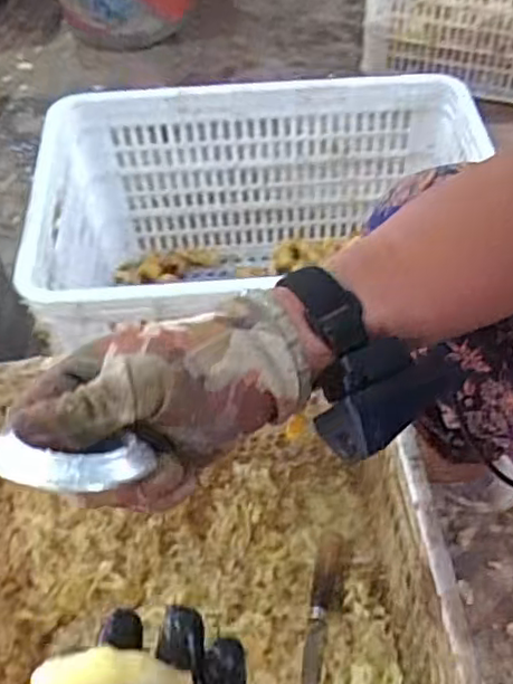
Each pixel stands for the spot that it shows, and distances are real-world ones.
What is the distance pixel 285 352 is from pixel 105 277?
818 mm

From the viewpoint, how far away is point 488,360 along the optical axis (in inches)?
17.87

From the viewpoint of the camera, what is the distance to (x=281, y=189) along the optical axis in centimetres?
103.1

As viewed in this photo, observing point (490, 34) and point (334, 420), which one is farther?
point (490, 34)

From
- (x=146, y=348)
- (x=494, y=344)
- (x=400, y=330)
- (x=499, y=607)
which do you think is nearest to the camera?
(x=146, y=348)

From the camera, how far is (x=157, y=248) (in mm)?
1085

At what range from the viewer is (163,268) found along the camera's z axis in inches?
41.65

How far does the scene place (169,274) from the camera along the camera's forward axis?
105.9 centimetres

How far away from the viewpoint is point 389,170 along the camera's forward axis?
40.71 inches

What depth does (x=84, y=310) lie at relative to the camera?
71.2cm

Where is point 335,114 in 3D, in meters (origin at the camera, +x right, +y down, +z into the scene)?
(0.106, -0.298, 0.937)

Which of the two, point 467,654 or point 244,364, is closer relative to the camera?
point 244,364

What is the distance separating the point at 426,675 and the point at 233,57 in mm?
1221

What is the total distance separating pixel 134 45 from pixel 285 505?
106.4 centimetres

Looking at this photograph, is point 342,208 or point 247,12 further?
point 247,12

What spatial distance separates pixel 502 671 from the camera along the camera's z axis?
71.9 centimetres

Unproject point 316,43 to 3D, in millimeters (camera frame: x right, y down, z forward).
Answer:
(128, -623, 1495)

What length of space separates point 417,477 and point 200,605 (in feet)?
0.944

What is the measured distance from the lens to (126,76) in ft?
4.897

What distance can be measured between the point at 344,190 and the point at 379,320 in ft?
2.376

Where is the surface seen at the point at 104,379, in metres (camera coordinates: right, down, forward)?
(-0.065, 0.016, 0.312)

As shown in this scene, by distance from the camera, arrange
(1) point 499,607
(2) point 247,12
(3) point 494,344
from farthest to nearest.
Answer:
1. (2) point 247,12
2. (1) point 499,607
3. (3) point 494,344

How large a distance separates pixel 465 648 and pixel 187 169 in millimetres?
728
